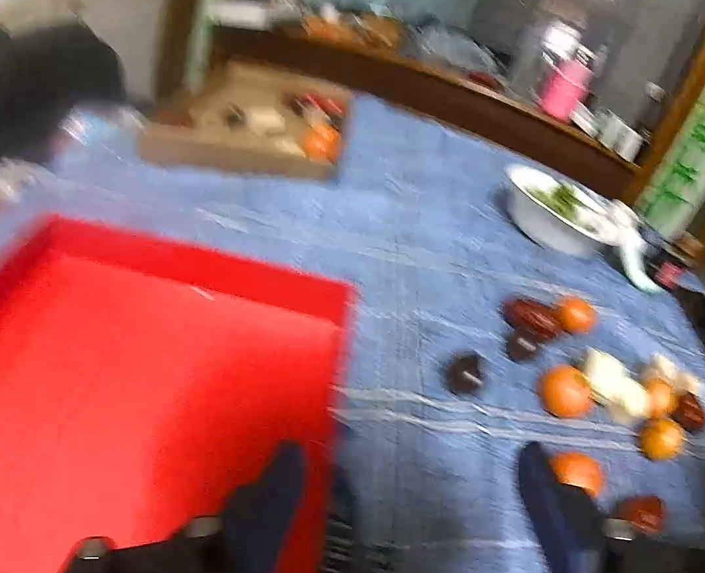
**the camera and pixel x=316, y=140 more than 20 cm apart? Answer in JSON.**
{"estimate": true}

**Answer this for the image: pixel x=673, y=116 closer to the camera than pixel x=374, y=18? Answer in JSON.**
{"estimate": true}

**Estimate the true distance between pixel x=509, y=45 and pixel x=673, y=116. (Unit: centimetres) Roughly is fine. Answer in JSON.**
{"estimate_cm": 44}

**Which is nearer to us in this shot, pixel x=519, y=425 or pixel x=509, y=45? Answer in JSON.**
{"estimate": "pixel x=519, y=425"}

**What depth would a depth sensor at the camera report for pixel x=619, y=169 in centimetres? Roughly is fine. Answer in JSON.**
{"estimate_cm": 74}

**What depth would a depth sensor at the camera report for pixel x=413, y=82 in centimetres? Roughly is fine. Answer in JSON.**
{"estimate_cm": 81}

